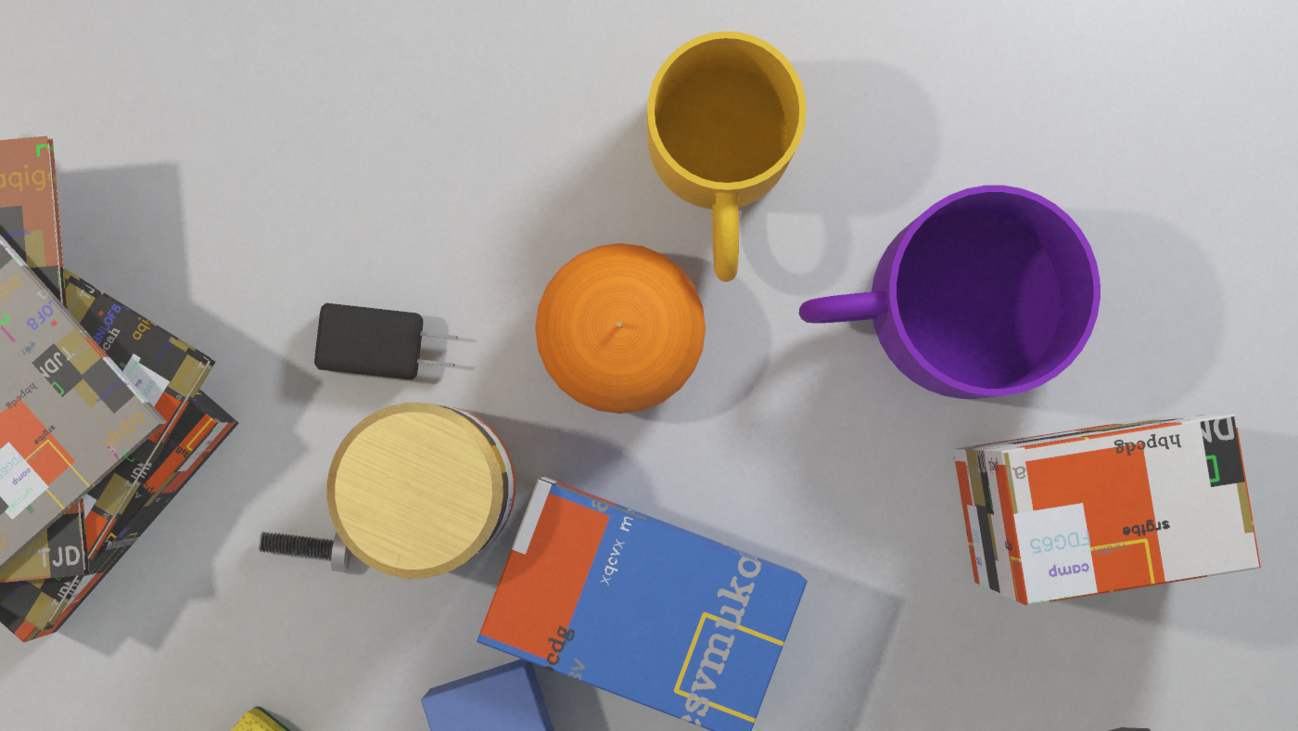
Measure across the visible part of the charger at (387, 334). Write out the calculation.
Actual span: about 3.0 cm
Edge pixels: (383, 375), (390, 310)
Apparent span = sqrt((390 - 383)^2 + (375 - 310)^2) = 65 px
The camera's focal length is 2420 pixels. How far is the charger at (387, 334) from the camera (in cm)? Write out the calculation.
Distance = focal length * actual span / apparent span = 2420 * 3.0 / 65 = 111.7 cm
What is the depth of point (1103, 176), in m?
1.129
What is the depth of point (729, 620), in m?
1.055
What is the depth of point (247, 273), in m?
1.128
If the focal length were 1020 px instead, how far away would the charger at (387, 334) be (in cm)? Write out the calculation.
Distance = focal length * actual span / apparent span = 1020 * 3.0 / 65 = 47.1 cm
